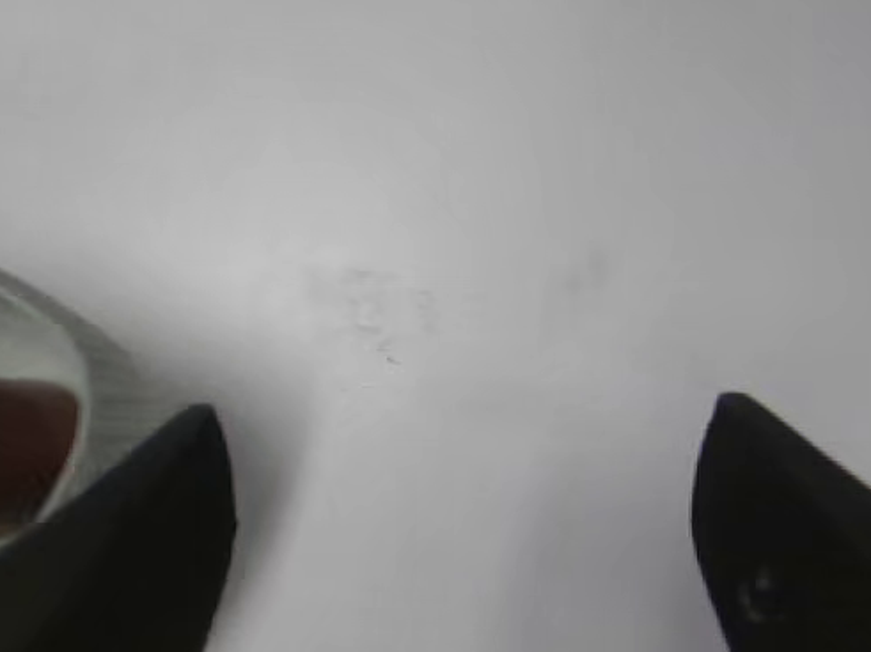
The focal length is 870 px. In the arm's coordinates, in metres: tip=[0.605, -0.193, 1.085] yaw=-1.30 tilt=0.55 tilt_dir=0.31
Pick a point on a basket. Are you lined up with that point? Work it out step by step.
Basket: at (29, 333)
Where the gripper would land: (469, 422)
Offset right in the picture ≈ -0.207 m
Offset up in the picture ≈ 0.043 m
Picture right, in the arm's axes = (cos(yaw), sin(yaw)) = (cos(-1.30), sin(-1.30)) = (0.267, -0.964)
Picture up, in the arm's axes = (-sin(yaw), cos(yaw)) = (0.964, 0.267)
Move = offset right × picture right + offset up × picture up = -0.207 × (0.267, -0.964) + 0.043 × (0.964, 0.267) = (-0.014, 0.211) m
New position = tip + move = (0.605, -0.193) + (-0.014, 0.211) = (0.591, 0.018) m
Length of the move = √((-0.014)² + 0.211²) = 0.211 m
Lined up (within 0.02 m)? 0.211 ≥ 0.02, so no
